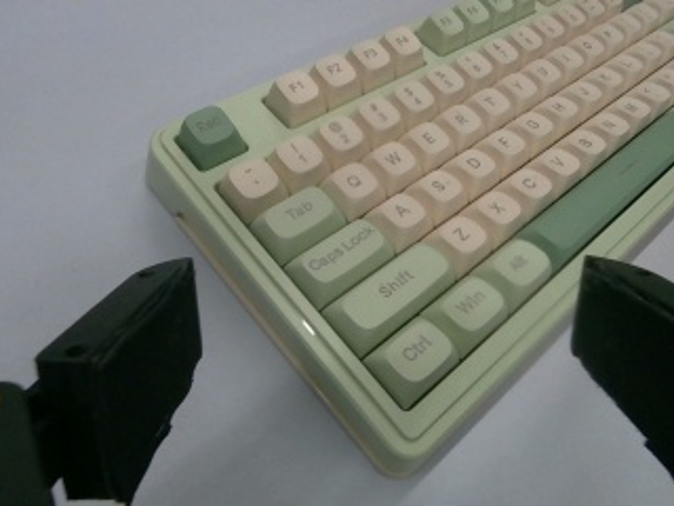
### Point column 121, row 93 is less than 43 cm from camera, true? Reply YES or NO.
YES

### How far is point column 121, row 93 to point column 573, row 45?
Around 22 cm

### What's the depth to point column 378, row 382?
Around 13 cm

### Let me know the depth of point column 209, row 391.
Around 14 cm

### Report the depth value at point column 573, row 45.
Around 22 cm

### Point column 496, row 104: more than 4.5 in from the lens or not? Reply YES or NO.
YES

